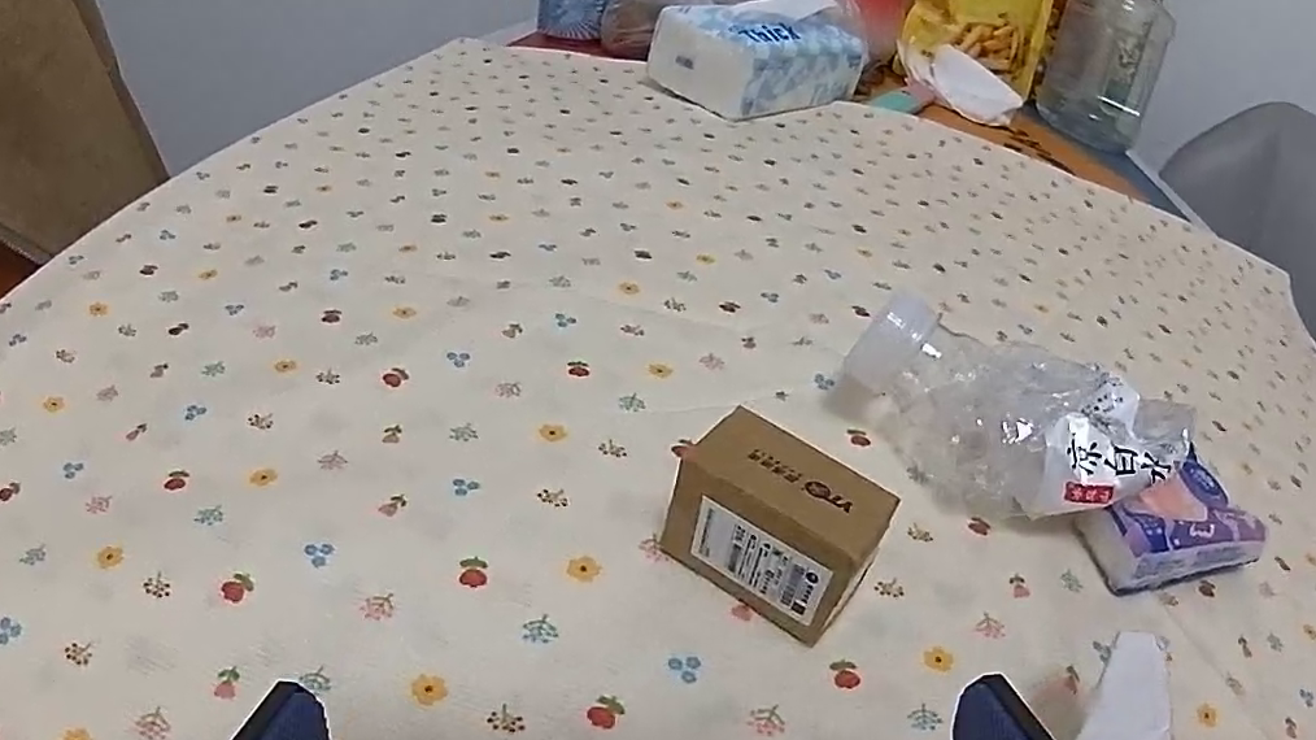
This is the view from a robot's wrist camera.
Input: Nudging the purple tissue pack so it sits nearer the image's vertical centre line means moving it which way, left or right? Format: JSON
Output: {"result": "left"}
Input: If a hook dragged the torn red-and-white carton at pixel column 1136, row 725 horizontally until it reached the nearer side edge of the picture, would it move right or left? Format: JSON
Output: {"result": "right"}
